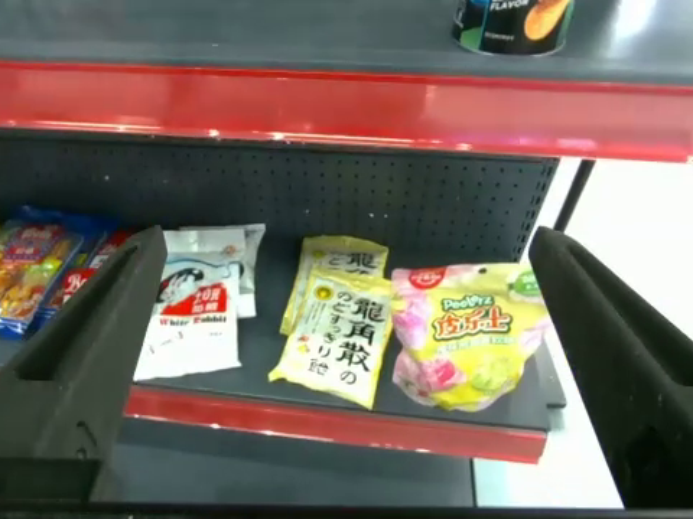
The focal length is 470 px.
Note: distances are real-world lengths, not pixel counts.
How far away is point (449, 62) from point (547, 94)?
55 mm

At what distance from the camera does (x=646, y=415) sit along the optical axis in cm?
8.4

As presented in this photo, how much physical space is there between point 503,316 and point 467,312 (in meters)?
0.041

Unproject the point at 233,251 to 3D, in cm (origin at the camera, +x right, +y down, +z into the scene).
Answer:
(-16.5, -1.1, 68.2)

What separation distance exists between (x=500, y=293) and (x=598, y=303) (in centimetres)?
41.4

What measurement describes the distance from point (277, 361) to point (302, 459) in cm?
39.1

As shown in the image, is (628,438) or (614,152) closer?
(628,438)

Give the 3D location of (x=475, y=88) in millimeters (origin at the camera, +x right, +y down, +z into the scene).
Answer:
(70, -93, 266)

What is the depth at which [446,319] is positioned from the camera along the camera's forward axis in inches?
20.03

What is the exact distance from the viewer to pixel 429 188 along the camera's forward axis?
702 mm

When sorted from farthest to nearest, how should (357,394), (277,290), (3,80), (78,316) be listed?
1. (277,290)
2. (357,394)
3. (3,80)
4. (78,316)

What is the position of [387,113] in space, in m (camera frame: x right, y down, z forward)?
(0.023, -0.082, 0.269)

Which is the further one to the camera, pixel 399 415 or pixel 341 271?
pixel 341 271

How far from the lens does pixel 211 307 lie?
0.621 m

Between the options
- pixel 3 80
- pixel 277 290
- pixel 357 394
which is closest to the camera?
pixel 3 80

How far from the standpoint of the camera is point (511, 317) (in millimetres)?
520

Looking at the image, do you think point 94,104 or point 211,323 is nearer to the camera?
point 94,104

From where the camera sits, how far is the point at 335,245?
74.5 cm

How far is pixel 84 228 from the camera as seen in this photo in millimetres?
734

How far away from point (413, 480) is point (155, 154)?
717 mm

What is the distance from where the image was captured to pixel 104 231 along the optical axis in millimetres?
756

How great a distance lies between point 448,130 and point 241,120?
117 mm

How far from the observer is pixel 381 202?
2.373 ft
